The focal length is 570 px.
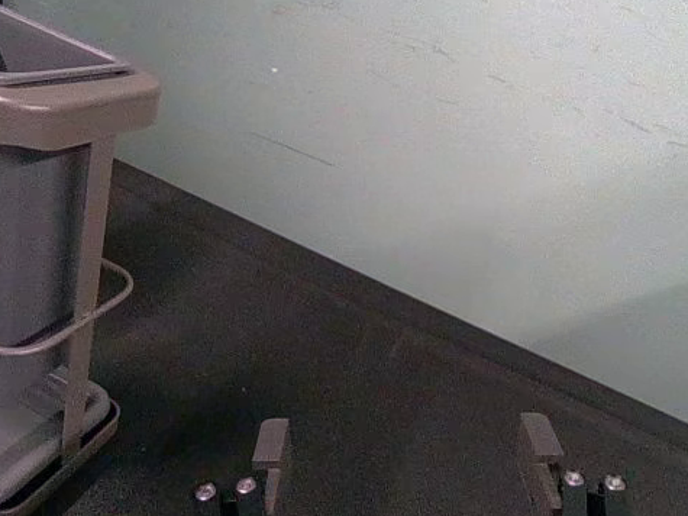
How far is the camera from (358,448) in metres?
0.297

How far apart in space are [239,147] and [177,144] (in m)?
0.100

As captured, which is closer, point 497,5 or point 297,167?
point 497,5

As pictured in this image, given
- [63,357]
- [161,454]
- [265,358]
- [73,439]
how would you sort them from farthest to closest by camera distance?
[265,358] > [161,454] > [73,439] > [63,357]

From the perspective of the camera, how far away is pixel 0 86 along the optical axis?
140mm

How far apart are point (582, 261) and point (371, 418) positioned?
0.449 m

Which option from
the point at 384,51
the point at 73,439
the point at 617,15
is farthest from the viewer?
the point at 384,51

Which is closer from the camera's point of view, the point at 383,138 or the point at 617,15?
the point at 617,15

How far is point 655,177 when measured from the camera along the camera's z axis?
0.596 metres

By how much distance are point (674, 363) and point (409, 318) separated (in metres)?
0.447

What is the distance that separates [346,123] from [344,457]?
1.618ft

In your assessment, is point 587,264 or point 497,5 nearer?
point 497,5

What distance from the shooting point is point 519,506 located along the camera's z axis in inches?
11.67

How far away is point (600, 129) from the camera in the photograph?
598 millimetres

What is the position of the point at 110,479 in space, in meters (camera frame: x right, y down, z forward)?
(-0.097, 0.092, 0.245)

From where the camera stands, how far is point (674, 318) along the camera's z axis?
0.651 m

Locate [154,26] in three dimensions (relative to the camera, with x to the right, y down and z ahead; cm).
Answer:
(-25.0, -30.5, 74.1)

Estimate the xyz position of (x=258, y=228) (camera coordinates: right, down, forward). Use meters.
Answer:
(-0.066, -0.023, 0.447)

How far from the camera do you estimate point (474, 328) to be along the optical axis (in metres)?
0.426

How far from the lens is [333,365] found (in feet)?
1.113

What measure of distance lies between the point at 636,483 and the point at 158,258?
0.320 meters

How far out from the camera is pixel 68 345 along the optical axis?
0.201 metres

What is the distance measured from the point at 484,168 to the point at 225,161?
0.354 meters
